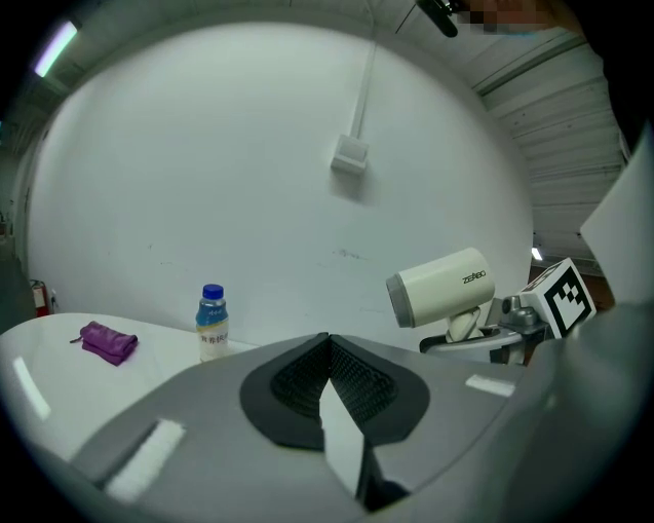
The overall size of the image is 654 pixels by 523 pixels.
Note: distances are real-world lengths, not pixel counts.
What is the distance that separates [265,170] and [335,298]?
0.41 meters

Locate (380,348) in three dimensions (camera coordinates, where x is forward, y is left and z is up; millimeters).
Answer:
(88, -34, -56)

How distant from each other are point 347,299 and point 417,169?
0.52 metres

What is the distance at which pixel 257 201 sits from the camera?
375 mm

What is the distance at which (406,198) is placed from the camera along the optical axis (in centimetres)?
46.0

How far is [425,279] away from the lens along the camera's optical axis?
0.455 feet

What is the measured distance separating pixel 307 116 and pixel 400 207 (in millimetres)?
413

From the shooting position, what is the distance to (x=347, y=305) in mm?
449

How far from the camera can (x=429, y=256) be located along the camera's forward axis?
499mm

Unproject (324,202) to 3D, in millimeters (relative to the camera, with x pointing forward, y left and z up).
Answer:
(410, 6, 161)

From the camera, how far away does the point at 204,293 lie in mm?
253

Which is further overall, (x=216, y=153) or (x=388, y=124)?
(x=388, y=124)

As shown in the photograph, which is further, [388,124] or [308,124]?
[388,124]

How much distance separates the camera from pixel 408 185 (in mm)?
458

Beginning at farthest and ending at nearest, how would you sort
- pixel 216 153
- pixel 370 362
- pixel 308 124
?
pixel 308 124 → pixel 216 153 → pixel 370 362

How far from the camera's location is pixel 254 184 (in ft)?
1.21

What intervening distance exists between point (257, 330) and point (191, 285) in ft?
0.76

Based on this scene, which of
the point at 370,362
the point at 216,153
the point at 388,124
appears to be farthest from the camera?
the point at 388,124

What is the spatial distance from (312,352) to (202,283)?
439 mm

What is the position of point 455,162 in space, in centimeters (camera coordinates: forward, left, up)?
(49.9, -56.9, 43.7)

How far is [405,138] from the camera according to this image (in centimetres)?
44.1

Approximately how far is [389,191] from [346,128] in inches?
9.60

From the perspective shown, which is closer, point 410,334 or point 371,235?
point 371,235
